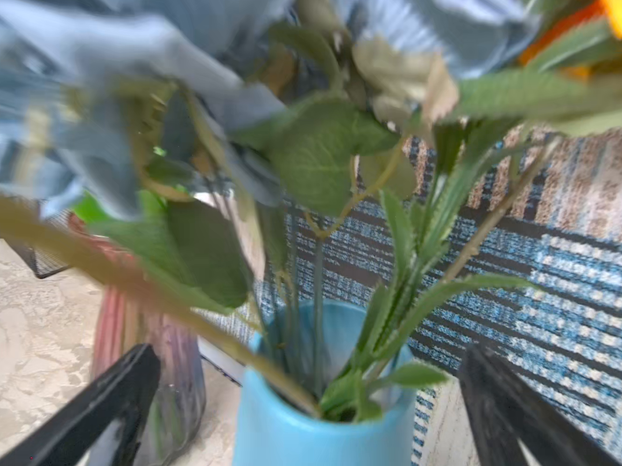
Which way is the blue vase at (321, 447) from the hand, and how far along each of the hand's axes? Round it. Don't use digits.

right: zero centimetres / down: four centimetres / back: zero centimetres

